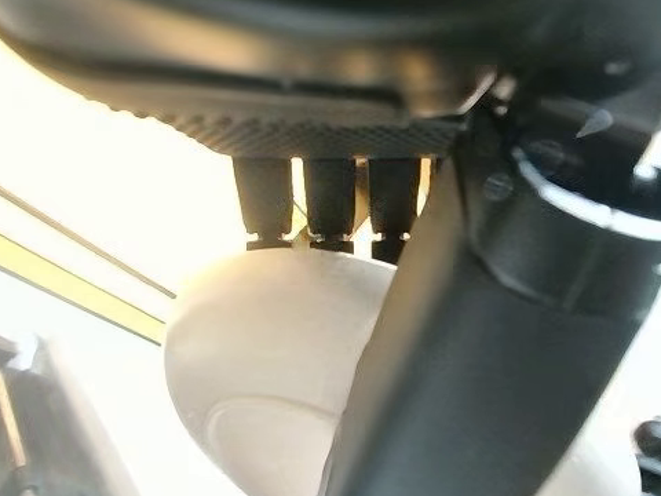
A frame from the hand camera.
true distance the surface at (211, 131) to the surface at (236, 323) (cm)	5.0
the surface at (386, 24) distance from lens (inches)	1.9
